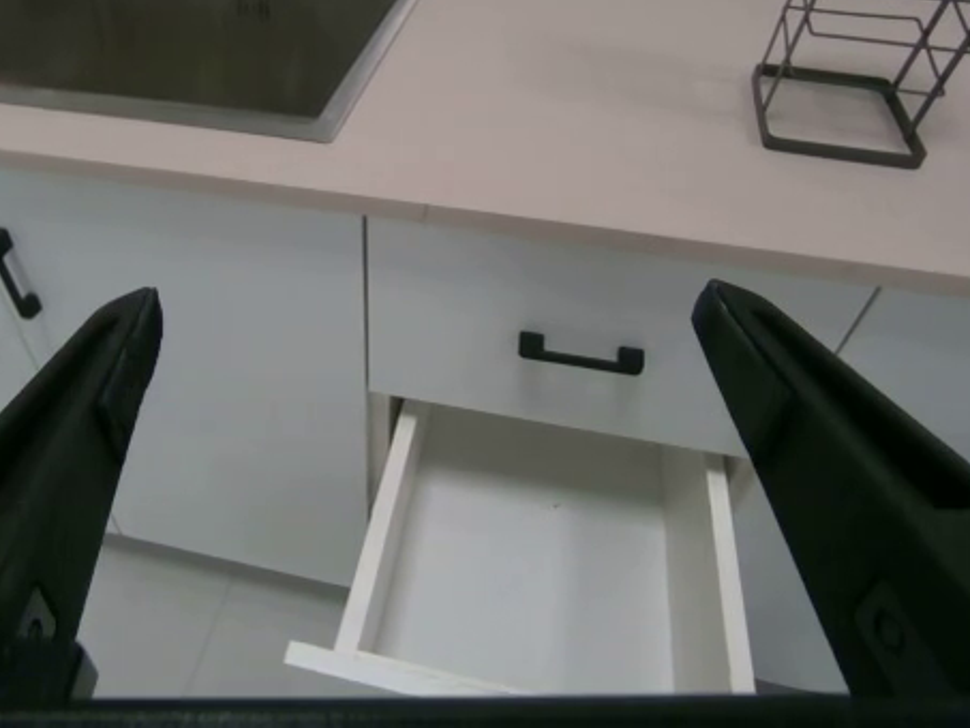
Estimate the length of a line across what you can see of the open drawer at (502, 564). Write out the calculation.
Actual size ≈ 32.5 cm
Edge pixels: (367, 540), (742, 608)
Size in the image = sqrt((742 - 367)^2 + (608 - 540)^2) = 381 px
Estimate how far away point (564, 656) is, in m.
0.69
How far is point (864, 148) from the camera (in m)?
0.57
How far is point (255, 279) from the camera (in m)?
0.61
